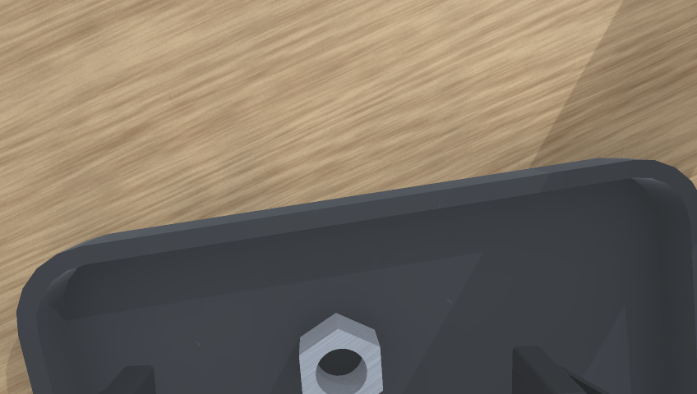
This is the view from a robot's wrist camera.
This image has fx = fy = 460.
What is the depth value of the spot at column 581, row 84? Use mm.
Its depth is about 196 millimetres.
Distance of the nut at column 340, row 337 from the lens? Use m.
I'd estimate 0.181 metres.
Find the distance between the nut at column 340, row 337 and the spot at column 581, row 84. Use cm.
Close to 14.6 centimetres.
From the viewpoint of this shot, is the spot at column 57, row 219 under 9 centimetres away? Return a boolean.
false
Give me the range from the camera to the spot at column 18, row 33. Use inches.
Maybe 7.0 inches.
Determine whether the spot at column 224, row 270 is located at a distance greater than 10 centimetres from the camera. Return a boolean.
true
